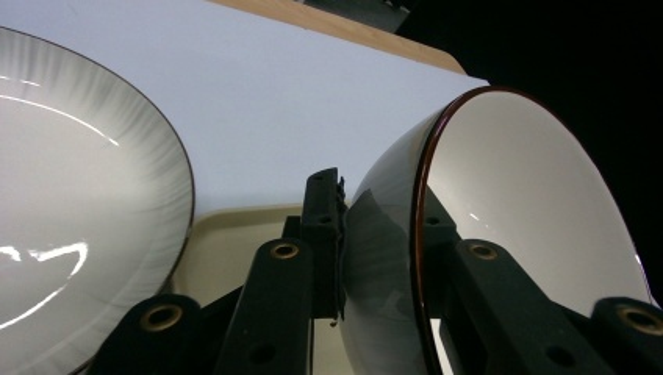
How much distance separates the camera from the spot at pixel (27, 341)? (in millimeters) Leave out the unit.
129
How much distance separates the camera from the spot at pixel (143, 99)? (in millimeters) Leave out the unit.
188
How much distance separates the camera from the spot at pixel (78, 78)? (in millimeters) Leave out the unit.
184
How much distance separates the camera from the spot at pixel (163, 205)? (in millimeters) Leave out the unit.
175
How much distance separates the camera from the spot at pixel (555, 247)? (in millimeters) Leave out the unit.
170
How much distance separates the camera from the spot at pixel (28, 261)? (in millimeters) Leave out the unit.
145
